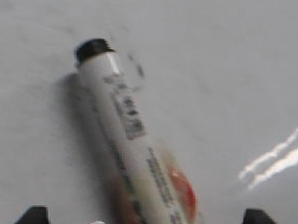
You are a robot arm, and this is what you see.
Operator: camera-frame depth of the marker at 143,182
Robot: 18 cm
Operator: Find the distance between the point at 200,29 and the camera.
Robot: 23 cm
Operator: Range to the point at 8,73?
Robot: 19 cm
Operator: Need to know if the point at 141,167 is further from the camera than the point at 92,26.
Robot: No
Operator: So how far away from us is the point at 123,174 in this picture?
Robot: 18 cm
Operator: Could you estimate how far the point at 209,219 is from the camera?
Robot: 22 cm
